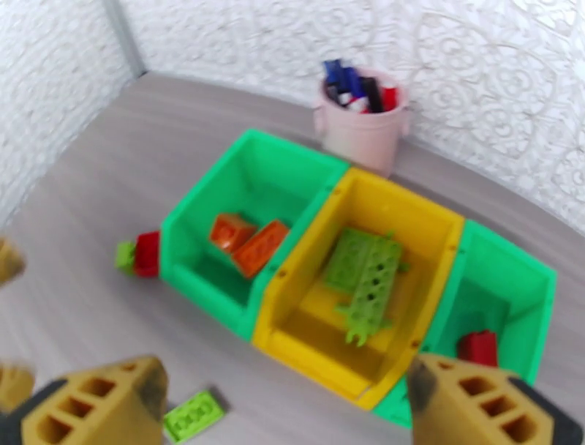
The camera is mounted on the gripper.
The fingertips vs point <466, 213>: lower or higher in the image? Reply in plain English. The fingertips are lower in the image.
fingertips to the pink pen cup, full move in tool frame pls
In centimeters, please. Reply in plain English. Roughly 7.2 centimetres to the right, 2.6 centimetres up and 23.9 centimetres forward.
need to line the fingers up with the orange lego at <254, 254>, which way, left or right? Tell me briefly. Left, no doubt.
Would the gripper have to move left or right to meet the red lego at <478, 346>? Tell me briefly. Going by the photo, right.
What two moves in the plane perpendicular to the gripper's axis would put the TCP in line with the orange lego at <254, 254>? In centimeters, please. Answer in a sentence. In the gripper's own frame, pointing the fingers straight at the orange lego at <254, 254> calls for a shift of 3.9 centimetres to the left and 8.9 centimetres down.
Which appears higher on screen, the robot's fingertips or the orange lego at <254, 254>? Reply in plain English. In the 2D image, the orange lego at <254, 254> appears higher than the robot's fingertips.
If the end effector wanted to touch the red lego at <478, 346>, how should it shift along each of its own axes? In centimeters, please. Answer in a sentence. The TCP reaches the red lego at <478, 346> after a tool-frame translation of 17.0 centimetres to the right, 11.5 centimetres down and 8.7 centimetres forward.
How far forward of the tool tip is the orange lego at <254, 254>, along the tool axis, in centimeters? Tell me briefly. Roughly 21.2 centimetres.
